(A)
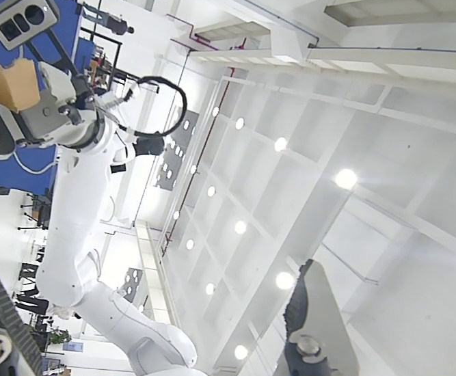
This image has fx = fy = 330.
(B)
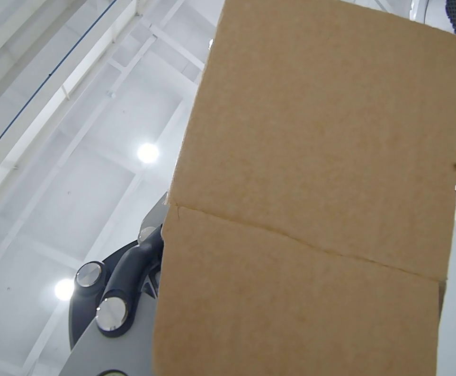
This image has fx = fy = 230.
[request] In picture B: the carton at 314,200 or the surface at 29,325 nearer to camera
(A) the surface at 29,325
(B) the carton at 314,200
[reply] B
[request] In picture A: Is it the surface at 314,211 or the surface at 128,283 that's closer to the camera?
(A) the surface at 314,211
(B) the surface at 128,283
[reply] A
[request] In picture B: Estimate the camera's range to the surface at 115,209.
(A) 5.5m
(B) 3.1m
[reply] B
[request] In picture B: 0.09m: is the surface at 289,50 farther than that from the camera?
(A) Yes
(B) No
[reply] B
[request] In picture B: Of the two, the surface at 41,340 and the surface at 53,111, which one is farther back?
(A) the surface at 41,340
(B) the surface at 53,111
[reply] A
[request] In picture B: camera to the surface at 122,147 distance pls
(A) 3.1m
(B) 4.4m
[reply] A
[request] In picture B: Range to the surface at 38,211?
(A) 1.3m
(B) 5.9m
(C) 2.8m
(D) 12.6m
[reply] C
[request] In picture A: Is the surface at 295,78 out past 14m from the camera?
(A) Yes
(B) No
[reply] B
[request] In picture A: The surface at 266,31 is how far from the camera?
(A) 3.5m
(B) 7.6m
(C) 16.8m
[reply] B
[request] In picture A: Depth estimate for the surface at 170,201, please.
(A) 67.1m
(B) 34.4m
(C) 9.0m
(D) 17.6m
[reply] C
